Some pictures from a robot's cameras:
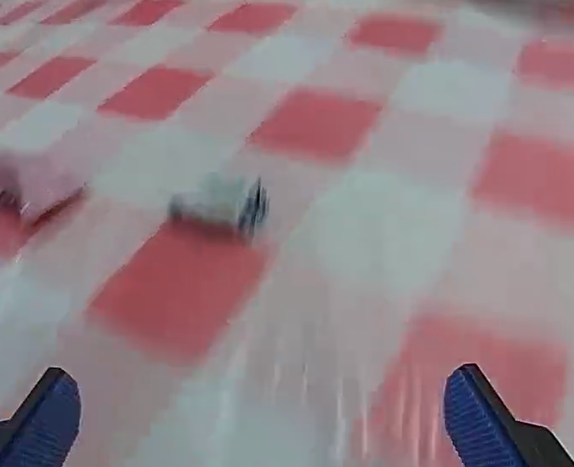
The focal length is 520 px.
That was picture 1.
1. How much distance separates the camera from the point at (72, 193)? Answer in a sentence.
I'd estimate 23.9 cm.
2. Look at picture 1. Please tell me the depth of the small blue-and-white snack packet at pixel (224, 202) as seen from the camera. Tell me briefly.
Approximately 21.9 cm.
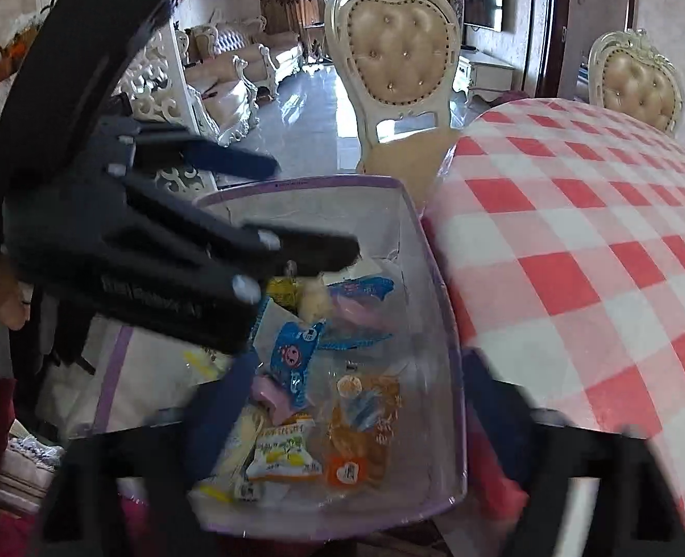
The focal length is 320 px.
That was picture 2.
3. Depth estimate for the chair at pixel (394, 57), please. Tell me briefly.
Around 82.9 cm.
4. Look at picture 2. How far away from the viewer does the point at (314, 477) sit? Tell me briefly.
Estimated at 21.7 cm.
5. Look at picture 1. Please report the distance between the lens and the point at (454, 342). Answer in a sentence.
The point at (454, 342) sits about 15.9 cm away.
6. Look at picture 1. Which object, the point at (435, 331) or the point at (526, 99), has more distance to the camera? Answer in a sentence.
I'd go with the point at (526, 99).
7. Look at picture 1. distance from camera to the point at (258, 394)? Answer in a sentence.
The camera is 15.5 cm from the point at (258, 394).
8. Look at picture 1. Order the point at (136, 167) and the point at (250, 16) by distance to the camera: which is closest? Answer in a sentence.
I'd say the point at (136, 167).
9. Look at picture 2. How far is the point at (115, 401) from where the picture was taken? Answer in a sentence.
I'd estimate 18.5 cm.
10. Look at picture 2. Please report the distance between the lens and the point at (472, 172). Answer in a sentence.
It's 30.2 cm away.
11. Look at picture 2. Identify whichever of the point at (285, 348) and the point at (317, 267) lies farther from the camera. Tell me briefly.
The point at (285, 348), I'd say.
